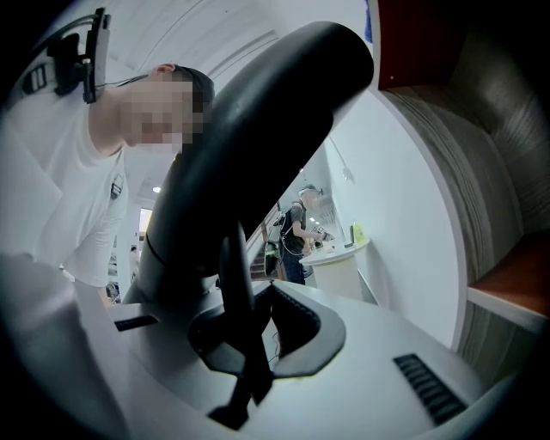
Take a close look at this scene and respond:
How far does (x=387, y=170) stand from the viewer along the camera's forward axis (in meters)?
0.429

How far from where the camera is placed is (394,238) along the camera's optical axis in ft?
1.701

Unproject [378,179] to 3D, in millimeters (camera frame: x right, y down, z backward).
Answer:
(519, -200, -544)

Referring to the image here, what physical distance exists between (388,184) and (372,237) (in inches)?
23.81

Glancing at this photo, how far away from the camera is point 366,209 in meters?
0.892

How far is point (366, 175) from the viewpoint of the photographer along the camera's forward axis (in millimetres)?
690

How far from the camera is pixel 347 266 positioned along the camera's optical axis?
0.693 metres

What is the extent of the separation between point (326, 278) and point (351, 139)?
907 mm

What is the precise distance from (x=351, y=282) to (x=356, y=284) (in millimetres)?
40

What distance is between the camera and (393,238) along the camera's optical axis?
539 millimetres

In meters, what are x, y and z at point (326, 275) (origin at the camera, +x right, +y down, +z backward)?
(0.309, 0.351, -0.736)

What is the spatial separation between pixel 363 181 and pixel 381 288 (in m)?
0.909

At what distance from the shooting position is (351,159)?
869 mm

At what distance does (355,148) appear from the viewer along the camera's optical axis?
0.697 m

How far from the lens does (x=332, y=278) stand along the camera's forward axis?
0.711 metres

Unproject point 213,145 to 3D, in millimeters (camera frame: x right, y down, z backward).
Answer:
(-36, -42, -66)
